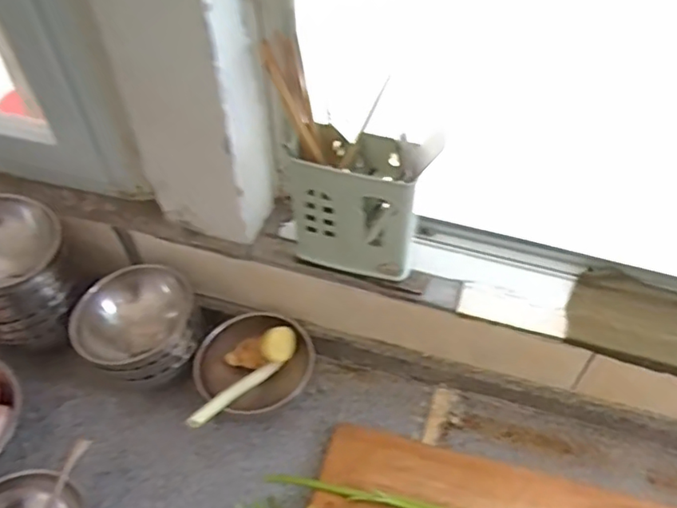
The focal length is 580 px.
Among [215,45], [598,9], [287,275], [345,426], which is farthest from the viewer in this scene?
[287,275]

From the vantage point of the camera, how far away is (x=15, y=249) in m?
0.76

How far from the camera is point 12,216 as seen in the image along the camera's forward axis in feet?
2.54

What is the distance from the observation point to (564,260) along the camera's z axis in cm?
71.4

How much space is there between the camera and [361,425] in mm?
738

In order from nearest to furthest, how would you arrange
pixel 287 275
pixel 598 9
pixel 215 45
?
pixel 215 45, pixel 598 9, pixel 287 275

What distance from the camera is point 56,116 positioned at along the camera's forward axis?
103.6 centimetres

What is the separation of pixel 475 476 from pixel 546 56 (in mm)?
500

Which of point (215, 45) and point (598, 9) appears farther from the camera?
point (598, 9)

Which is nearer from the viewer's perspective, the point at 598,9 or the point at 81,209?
the point at 598,9

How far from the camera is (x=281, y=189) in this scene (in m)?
0.80

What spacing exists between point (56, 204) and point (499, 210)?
1.931 feet

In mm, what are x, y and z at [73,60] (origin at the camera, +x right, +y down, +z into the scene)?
(-389, -286, 891)

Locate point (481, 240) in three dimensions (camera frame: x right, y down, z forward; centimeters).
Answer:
(18.5, -1.8, 74.6)

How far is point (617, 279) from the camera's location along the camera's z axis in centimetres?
69.1

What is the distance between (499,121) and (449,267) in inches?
7.44

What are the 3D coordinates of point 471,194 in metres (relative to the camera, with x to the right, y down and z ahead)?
(0.167, -0.075, 0.720)

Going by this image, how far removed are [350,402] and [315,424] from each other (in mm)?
55

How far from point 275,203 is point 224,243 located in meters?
0.09

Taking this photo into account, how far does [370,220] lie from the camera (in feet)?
2.23

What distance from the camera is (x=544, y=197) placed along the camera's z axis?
2.447ft

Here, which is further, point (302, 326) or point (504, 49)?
point (302, 326)

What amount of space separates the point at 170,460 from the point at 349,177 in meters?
0.42
